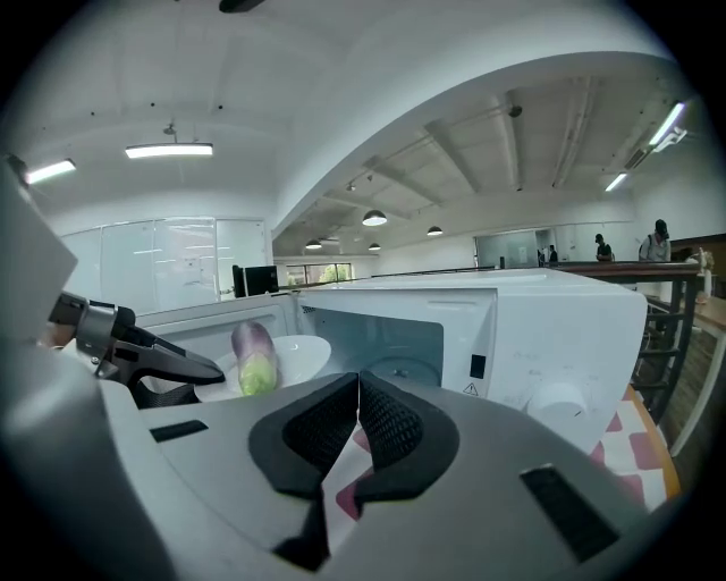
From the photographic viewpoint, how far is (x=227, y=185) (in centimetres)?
258.4

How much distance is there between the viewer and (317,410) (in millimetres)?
66

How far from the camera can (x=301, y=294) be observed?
1.080 feet

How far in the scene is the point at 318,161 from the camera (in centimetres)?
180.7

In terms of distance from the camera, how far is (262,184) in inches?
118.73

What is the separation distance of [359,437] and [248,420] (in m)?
0.273

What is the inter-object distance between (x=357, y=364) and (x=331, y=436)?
1.205 ft

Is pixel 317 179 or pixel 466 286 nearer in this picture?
pixel 466 286

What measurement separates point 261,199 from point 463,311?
13.498ft

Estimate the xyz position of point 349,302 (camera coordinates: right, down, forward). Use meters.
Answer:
(-0.016, 0.019, 0.230)

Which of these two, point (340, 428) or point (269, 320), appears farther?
point (269, 320)

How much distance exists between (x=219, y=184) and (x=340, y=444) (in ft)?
13.887

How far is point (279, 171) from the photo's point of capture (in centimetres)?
274.9

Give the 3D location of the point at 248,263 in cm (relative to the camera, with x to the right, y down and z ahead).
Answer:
(-226.6, -48.7, 307.5)

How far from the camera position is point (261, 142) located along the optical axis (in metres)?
2.279

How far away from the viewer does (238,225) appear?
2.892 m

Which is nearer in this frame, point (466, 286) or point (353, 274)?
point (466, 286)
